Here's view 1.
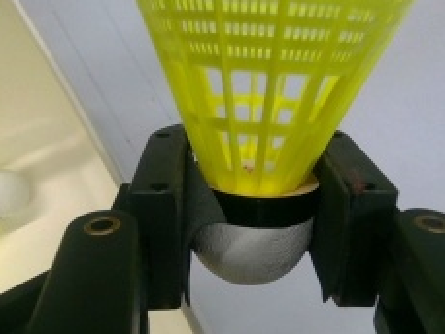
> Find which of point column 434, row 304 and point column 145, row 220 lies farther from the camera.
Point column 145, row 220
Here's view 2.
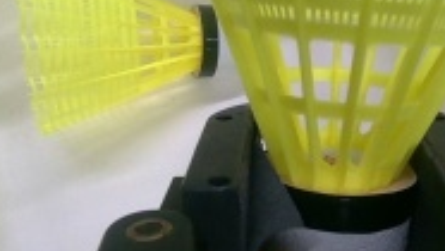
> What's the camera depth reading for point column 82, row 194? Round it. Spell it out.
Eight inches
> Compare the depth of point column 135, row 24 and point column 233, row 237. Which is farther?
Point column 135, row 24
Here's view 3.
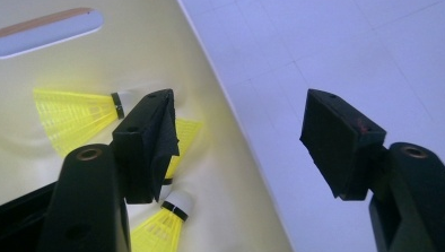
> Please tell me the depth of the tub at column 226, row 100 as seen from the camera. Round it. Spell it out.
Eleven inches
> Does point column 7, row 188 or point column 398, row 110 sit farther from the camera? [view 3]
Point column 398, row 110
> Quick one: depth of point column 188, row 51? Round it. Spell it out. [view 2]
Eight inches
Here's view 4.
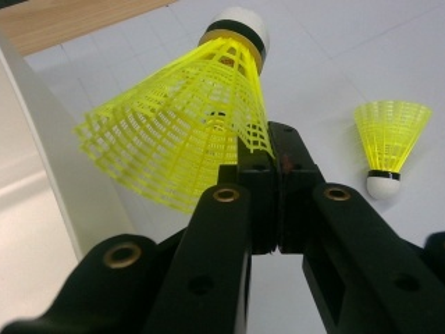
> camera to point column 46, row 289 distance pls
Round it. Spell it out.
Nine inches
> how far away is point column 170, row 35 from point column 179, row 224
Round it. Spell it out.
Eight inches
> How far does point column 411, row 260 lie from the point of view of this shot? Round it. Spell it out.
Two inches
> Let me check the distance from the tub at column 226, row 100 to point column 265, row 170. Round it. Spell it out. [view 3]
Three inches
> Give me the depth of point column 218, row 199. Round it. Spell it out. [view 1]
Four inches
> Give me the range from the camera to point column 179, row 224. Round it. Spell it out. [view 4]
Ten inches
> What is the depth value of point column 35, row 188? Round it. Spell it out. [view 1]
Ten inches
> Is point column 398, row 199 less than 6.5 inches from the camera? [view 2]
Yes
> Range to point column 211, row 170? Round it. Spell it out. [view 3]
Ten inches
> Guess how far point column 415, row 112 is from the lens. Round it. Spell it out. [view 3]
Eleven inches
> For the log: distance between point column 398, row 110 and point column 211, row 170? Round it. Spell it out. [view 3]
Nine inches
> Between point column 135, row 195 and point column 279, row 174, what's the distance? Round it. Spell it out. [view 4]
Eight inches
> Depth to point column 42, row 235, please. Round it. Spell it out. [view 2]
Eight inches
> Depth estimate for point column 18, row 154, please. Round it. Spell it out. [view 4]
Eleven inches
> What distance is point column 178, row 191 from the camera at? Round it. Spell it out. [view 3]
Nine inches
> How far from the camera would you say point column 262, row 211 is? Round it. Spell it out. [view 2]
Four inches
